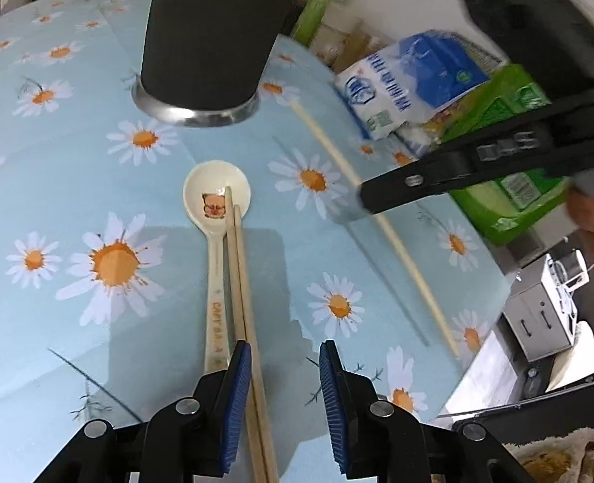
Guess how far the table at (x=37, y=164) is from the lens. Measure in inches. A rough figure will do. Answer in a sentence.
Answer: The table at (x=37, y=164) has a depth from the camera of 6 in.
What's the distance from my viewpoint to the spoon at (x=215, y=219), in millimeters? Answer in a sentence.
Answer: The range from the camera to the spoon at (x=215, y=219) is 181 mm.
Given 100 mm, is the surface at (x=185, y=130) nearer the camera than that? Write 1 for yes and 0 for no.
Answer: 0
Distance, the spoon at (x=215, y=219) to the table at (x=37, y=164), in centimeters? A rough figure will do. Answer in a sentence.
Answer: The segment joining the spoon at (x=215, y=219) and the table at (x=37, y=164) has a length of 14 cm.
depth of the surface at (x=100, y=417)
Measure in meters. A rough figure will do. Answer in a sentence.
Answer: The z-distance from the camera to the surface at (x=100, y=417) is 0.10 m.
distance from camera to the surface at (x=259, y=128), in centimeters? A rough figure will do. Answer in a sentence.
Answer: Seen from the camera, the surface at (x=259, y=128) lies at a depth of 25 cm.
